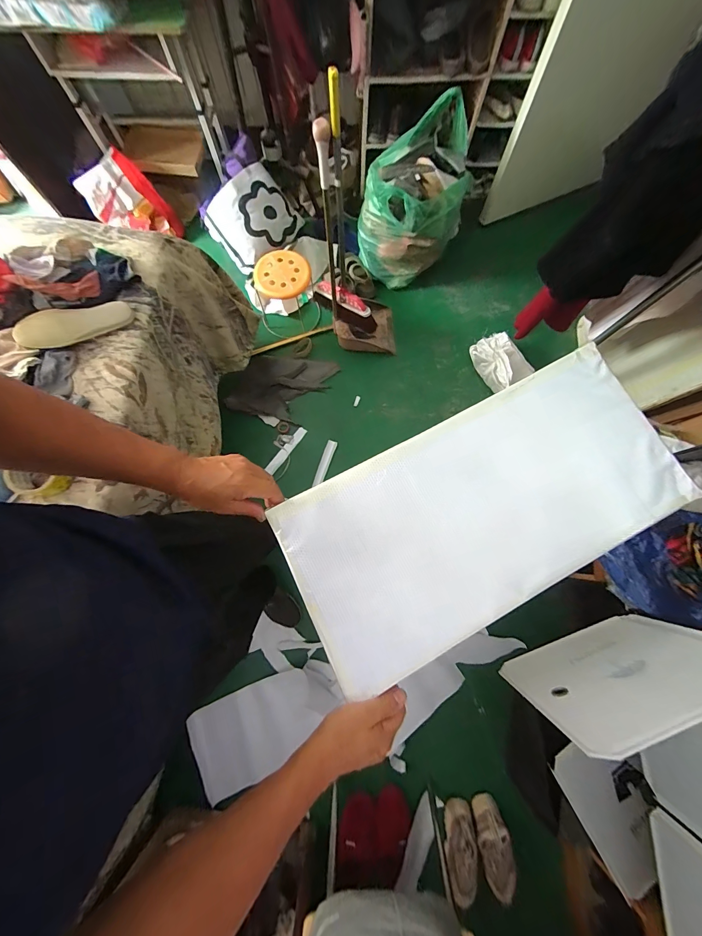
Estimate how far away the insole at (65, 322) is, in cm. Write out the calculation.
Opposite edges: (11, 334), (134, 319)
Real size ≈ 28.8 cm
Size in the image = √((134 - 11)² + (334 - 319)²) = 124 px
Focal length ≈ 330 px
Depth = focal length × real size / size in the image = 330 × 28.8 / 124 = 76.6 cm
